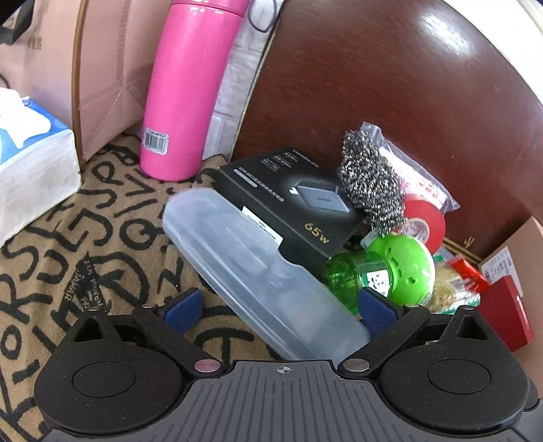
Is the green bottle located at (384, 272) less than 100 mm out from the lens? no
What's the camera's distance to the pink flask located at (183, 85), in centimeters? 16.3 cm
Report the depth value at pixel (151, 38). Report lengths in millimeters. 159 mm
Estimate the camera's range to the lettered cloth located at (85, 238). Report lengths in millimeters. 138 mm
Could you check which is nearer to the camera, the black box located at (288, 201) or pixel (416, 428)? pixel (416, 428)
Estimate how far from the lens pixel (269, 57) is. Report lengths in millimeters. 184 mm
